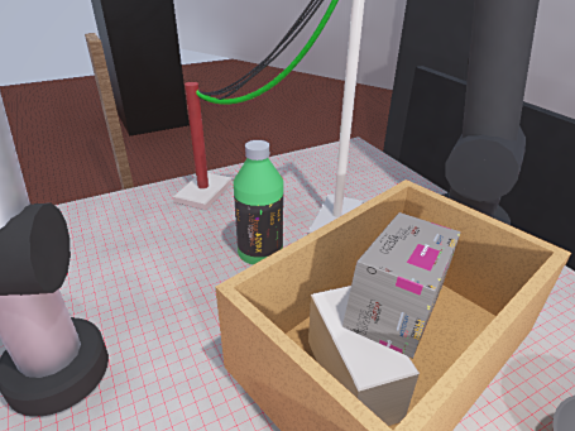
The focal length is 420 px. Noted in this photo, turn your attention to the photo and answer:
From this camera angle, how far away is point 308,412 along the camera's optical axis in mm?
333

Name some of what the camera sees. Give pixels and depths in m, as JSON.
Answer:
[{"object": "bottle", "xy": [258, 205], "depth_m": 0.529}, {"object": "box", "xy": [399, 282], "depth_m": 0.350}, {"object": "block", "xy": [360, 359], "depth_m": 0.367}]

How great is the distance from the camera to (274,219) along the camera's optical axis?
551 mm

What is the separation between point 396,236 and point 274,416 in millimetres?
207

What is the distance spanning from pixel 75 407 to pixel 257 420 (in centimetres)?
18.0

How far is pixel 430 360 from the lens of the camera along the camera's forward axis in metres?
0.457

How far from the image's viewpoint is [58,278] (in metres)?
0.359

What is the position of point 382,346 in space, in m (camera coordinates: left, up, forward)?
(-0.086, -0.119, 0.378)

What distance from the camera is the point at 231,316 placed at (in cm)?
37.9

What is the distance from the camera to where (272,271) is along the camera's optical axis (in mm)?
412

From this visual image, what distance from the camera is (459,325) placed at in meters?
0.498

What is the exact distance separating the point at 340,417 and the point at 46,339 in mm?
272

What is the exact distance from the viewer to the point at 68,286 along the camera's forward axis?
0.547 m

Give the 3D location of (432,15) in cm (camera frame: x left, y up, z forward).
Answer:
(-59.3, 81.0, 169.9)
